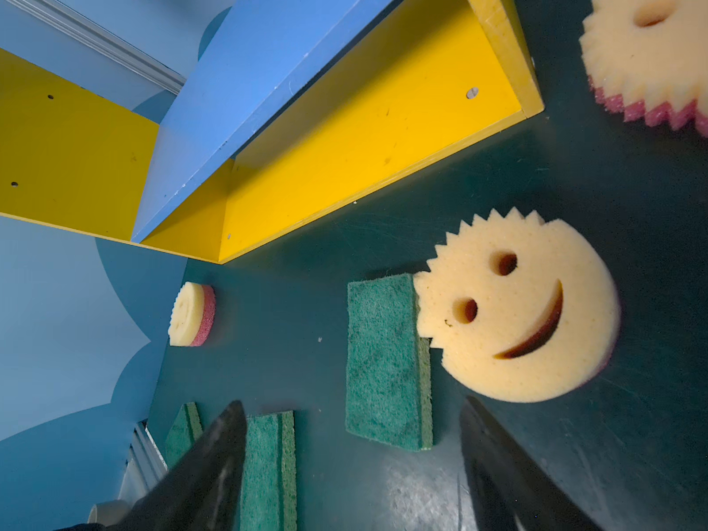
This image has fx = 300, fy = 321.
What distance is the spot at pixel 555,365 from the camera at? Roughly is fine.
It's roughly 15 cm from the lens.
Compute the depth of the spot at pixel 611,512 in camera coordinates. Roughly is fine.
I'd estimate 16 cm.
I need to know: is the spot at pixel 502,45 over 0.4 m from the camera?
No
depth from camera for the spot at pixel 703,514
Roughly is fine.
Roughly 14 cm.
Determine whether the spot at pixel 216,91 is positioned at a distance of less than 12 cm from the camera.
No
